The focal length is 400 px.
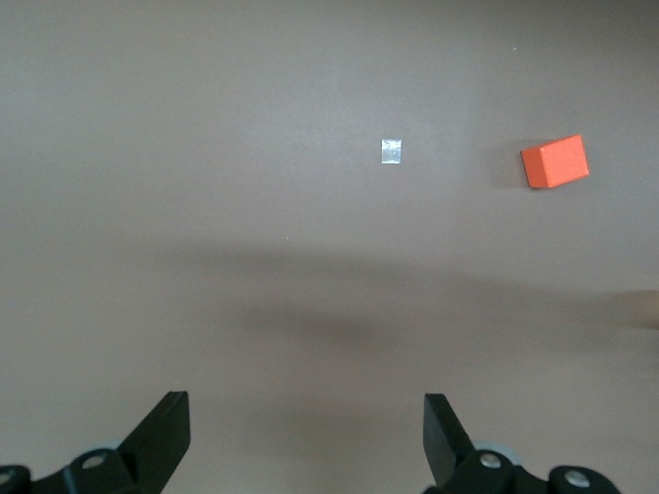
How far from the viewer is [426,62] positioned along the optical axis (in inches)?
19.08

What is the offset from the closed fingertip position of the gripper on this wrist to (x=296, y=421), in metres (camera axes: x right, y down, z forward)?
(-0.042, 0.179, 0.400)

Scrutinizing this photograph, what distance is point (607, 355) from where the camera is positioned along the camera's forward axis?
55.0 cm

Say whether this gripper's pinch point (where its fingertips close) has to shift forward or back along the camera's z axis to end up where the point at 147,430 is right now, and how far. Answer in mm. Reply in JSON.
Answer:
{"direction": "back", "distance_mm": 45}

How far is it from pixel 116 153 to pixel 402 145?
36.0cm

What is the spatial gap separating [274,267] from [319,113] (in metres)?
0.203

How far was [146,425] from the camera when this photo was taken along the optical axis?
122mm

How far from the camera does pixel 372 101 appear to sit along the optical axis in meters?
0.492

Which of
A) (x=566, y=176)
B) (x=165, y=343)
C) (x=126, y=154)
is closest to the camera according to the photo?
(x=566, y=176)

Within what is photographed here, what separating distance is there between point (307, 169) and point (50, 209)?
0.337 metres

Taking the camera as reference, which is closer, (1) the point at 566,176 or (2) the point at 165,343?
(1) the point at 566,176

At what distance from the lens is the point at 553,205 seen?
515mm

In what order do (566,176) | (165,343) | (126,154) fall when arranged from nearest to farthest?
(566,176), (126,154), (165,343)

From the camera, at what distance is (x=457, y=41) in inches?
18.94

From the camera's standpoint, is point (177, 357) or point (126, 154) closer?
point (126, 154)

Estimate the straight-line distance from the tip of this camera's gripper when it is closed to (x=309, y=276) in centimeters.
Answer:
36.6

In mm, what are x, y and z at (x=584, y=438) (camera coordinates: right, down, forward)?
(364, 271, 571)

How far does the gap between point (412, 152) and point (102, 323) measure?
47.1 cm

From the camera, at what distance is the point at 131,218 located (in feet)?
1.689

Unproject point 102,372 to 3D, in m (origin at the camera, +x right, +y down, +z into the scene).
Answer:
(-0.320, 0.168, 0.550)

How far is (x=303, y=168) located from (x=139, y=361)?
0.348 meters

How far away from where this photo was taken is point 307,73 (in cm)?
48.6

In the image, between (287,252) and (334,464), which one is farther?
(334,464)

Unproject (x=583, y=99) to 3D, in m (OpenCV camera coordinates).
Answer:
(0.313, -0.190, 0.493)

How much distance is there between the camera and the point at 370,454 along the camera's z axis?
1.881 ft

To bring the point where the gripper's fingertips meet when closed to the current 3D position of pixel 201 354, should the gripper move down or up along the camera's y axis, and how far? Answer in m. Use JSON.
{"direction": "down", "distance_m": 0.079}

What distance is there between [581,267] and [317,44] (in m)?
0.446
